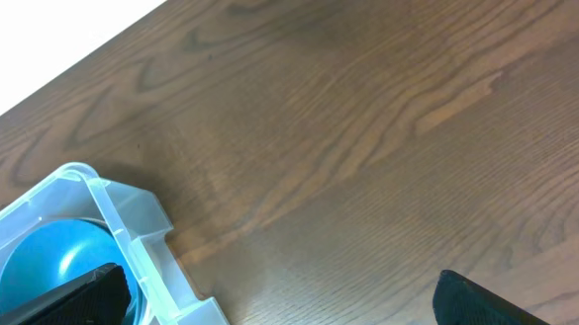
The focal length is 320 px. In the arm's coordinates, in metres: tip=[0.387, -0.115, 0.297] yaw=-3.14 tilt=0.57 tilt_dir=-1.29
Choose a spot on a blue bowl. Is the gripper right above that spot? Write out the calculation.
Blue bowl: pixel (68, 247)
Spot straight below the gripper: (321, 234)
Gap right in the picture ≈ -0.303 m
Gap up in the picture ≈ -0.019 m
Picture right, in the arm's axes = (cos(yaw), sin(yaw)) = (cos(-3.14), sin(-3.14)) = (-1.000, -0.002)
Picture up, in the arm's axes = (-sin(yaw), cos(yaw)) = (0.002, -1.000)
Move = gap right × picture right + gap up × picture up = -0.303 × (-1.000, -0.002) + (-0.019) × (0.002, -1.000) = (0.303, 0.020) m
Goal = tip + move = (0.387, -0.115) + (0.303, 0.020) = (0.690, -0.095) m
Length of the move = √(0.303² + 0.020²) = 0.304 m
Lined up (within 0.02 m)? 0.304 ≥ 0.02, so no
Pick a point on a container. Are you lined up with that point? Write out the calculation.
Container: pixel (73, 196)
Spot straight below the gripper: (321, 234)
Gap right in the picture ≈ -0.265 m
Gap up in the picture ≈ 0.041 m
Picture right, in the arm's axes = (cos(yaw), sin(yaw)) = (cos(-3.14), sin(-3.14)) = (-1.000, -0.002)
Picture up, in the arm's axes = (-sin(yaw), cos(yaw)) = (0.002, -1.000)
Move = gap right × picture right + gap up × picture up = -0.265 × (-1.000, -0.002) + 0.041 × (0.002, -1.000) = (0.265, -0.040) m
Goal = tip + move = (0.387, -0.115) + (0.265, -0.040) = (0.652, -0.155) m
Length of the move = √(0.265² + (-0.040)²) = 0.268 m
Lined up (within 0.02 m)? 0.268 ≥ 0.02, so no
